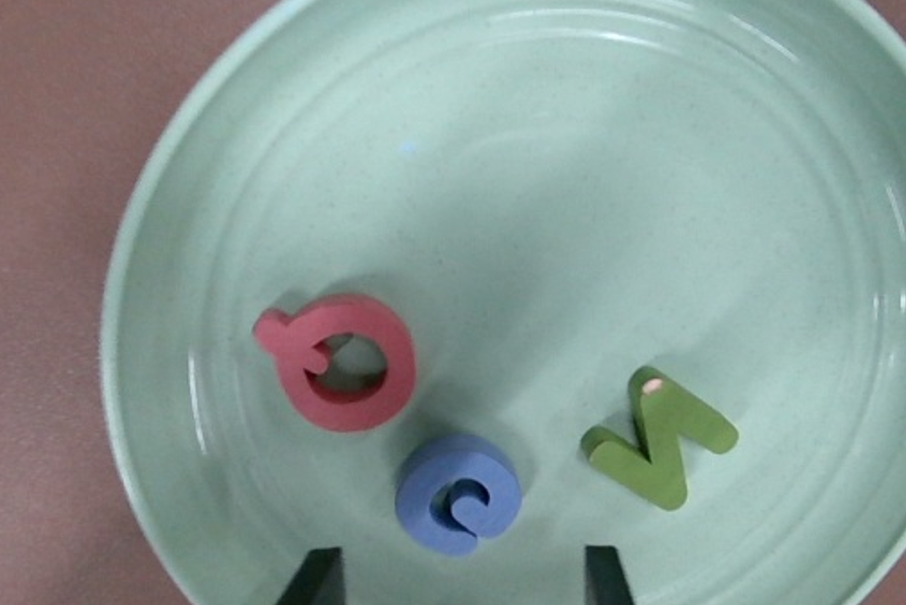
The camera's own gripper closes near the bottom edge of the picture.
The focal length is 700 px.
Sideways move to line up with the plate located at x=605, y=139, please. It's 3.3 cm right.
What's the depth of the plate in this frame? Its depth is about 15.8 cm.
